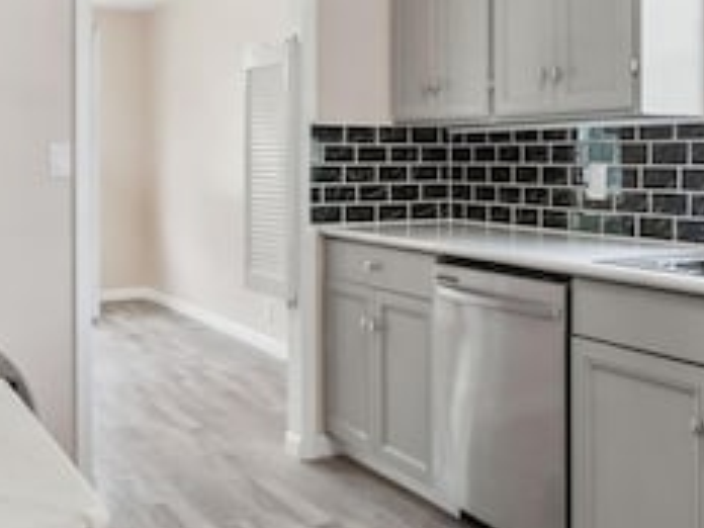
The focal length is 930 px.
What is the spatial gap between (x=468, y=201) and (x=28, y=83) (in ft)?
6.33

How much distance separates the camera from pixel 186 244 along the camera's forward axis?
278 inches

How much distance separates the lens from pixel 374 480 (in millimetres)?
3629

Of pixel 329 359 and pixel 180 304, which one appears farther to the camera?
pixel 180 304

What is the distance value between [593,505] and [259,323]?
11.8 ft

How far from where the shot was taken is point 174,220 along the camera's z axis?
7.30 m

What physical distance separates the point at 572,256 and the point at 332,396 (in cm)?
141

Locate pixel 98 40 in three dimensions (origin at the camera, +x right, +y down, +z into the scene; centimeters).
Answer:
(-201, -178, 725)

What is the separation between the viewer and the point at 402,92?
3900 millimetres

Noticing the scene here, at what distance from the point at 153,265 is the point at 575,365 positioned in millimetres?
5580

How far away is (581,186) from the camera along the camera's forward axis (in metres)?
3.51

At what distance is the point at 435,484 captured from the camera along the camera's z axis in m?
3.26

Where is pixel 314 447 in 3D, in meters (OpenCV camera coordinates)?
(-0.15, 0.72, 3.87)

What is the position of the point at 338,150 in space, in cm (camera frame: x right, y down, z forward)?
(-6, -49, 389)

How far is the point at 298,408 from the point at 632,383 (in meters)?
1.75

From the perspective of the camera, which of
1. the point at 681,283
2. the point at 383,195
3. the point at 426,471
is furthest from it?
the point at 383,195

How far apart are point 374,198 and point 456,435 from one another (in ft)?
4.12

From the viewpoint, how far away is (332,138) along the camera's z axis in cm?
387

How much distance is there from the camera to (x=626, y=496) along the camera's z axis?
248cm

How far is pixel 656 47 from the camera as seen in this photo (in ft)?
9.28

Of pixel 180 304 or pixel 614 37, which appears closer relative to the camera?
pixel 614 37

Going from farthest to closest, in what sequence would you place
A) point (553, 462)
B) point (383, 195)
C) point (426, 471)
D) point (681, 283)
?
point (383, 195) → point (426, 471) → point (553, 462) → point (681, 283)
